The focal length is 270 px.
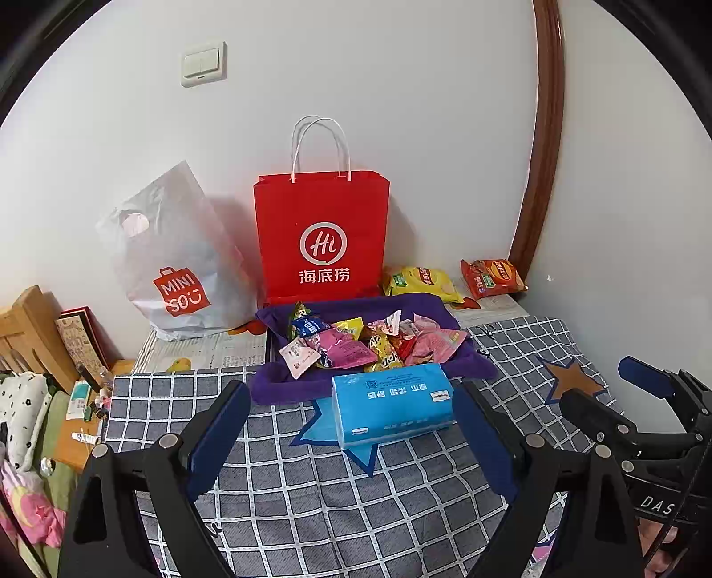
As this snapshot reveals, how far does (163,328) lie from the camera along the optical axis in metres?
0.448

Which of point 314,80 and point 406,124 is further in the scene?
point 406,124

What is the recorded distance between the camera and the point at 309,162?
1.551ft

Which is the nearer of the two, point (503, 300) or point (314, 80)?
point (314, 80)

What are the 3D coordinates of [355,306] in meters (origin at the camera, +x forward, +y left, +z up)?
(0.547, -0.010, 0.005)

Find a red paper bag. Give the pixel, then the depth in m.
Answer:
(322, 235), 0.469 m

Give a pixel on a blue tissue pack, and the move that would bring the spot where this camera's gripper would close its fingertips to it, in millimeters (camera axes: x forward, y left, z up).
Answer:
[392,402], offset (186, -51, -79)

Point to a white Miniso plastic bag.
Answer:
(177, 262)

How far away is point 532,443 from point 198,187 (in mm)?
499

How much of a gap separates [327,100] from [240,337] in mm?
482

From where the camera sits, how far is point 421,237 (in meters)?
0.633

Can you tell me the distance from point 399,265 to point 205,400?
513mm

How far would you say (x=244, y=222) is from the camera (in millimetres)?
513

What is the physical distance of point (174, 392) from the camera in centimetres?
35.6

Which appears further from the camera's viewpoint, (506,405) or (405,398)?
(506,405)

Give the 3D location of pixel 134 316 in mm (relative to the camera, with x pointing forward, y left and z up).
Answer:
(572, 587, -22)

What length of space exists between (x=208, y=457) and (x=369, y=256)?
0.468 metres

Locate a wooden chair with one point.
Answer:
(26, 329)

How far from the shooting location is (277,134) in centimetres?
42.1

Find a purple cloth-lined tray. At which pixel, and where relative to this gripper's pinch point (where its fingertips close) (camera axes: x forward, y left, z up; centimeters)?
(285, 387), offset (23.1, 9.0, -7.4)

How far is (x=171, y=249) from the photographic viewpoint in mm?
360

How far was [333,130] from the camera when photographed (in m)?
0.440

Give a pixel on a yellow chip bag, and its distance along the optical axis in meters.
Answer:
(421, 282), 0.604 meters
